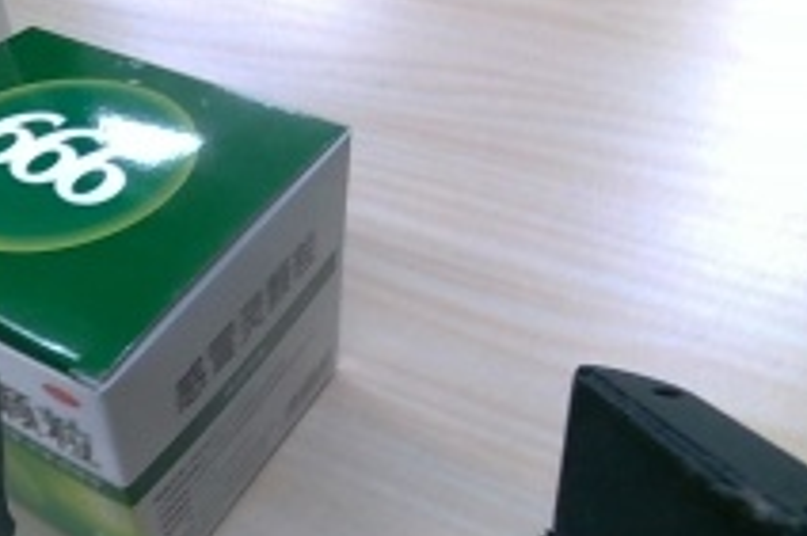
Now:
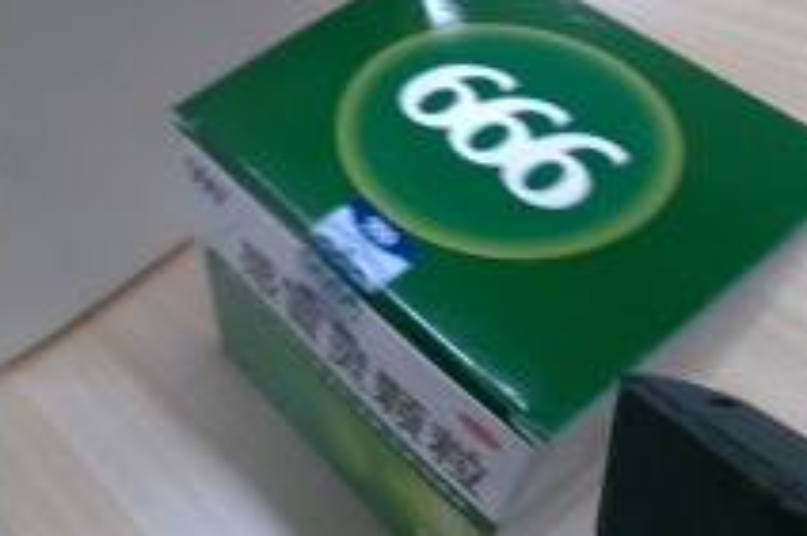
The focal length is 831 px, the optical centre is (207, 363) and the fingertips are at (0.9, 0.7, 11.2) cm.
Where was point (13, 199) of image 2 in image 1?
out of view
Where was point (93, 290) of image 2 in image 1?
out of view
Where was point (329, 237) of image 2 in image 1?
out of view
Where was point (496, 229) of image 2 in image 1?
[51, 229]
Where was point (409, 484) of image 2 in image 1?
[65, 488]
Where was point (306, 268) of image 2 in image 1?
out of view
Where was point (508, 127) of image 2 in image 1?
[59, 152]
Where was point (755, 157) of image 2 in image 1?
[256, 136]
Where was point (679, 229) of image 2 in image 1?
[198, 197]
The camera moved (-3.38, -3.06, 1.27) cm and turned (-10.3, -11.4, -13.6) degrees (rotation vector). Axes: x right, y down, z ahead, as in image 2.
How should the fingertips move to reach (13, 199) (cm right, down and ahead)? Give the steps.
Same point in image 1: out of view, so can't triangulate
Depth ≈ 17.2 cm
Right of the camera = (x - centre x) · depth / focal length = (13 - 207) · 17.2 / 831 = -4.0 cm
Down from the camera = (y - centre y) · depth / focal length = (199 - 363) · 17.2 / 831 = -3.4 cm
From the fingertips = (right, down, depth) - fingertips = (-4.0, -3.4, 17.2) - (0.9, 0.7, 11.2) = (-4.9, -4.1, 6.0) cm
Between the fingers? no
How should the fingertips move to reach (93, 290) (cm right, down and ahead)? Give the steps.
Same point in image 1: out of view, so can't triangulate
Depth ≈ 21.1 cm
Right of the camera = (x - centre x) · depth / focal length = (93 - 207) · 21.1 / 831 = -2.9 cm
Down from the camera = (y - centre y) · depth / focal length = (290 - 363) · 21.1 / 831 = -1.9 cm
From the fingertips = (right, down, depth) - fingertips = (-2.9, -1.9, 21.1) - (0.9, 0.7, 11.2) = (-3.8, -2.6, 9.9) cm
Between the fingers? no
